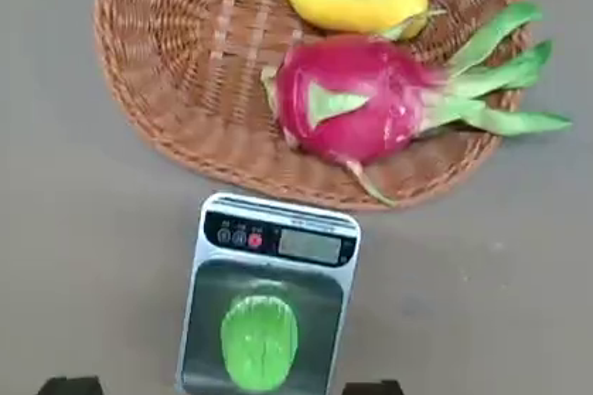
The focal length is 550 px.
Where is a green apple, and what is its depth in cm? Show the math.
Position in the image: (259, 339)
Endpoints: (258, 296), (258, 392)
Size in the image = 392 − 296 = 96 px
True size ≈ 8.0 cm
Depth = focal length × true size ÷ size in the image = 550 × 8.0 ÷ 96 = 45.8 cm
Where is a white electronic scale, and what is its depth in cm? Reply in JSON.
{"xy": [282, 244], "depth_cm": 50.4}
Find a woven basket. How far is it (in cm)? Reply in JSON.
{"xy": [137, 60], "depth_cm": 46.9}
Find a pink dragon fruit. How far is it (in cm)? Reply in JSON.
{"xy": [360, 99], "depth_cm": 36.9}
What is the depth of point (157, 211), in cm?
52.4
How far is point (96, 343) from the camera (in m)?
0.547
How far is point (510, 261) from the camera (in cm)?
52.1
